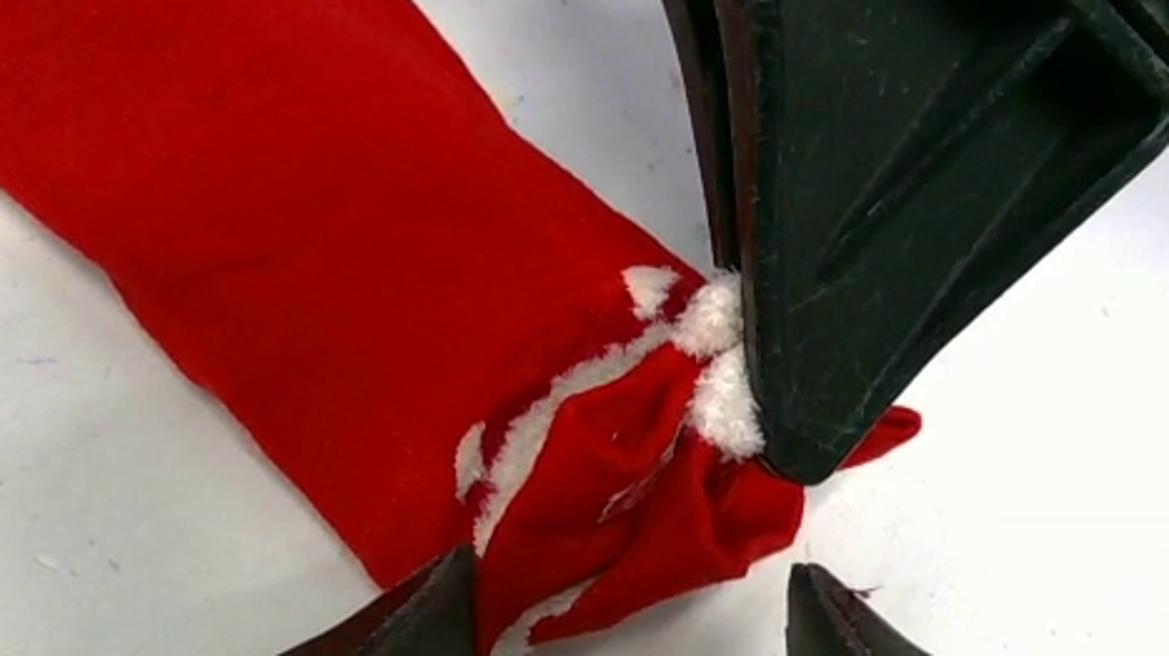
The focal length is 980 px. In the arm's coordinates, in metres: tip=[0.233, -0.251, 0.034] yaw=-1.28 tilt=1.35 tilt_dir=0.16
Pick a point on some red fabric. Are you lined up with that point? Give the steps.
Red fabric: pixel (158, 43)
Going straight down, the gripper lands at: (587, 604)
Offset right in the image ≈ -0.082 m
Offset up in the image ≈ 0.081 m
Image right, in the arm's axes = (cos(yaw), sin(yaw)) = (cos(-1.28), sin(-1.28)) = (0.287, -0.958)
Image up, in the arm's axes = (-sin(yaw), cos(yaw)) = (0.958, 0.287)
Move = offset right × image right + offset up × image up = -0.082 × (0.287, -0.958) + 0.081 × (0.958, 0.287) = (0.054, 0.102) m
Target = tip + move = (0.233, -0.251) + (0.054, 0.102) = (0.287, -0.149) m
Length of the move = √(0.054² + 0.102²) = 0.115 m
Lined up (within 0.02 m)? 0.115 ≥ 0.02, so no
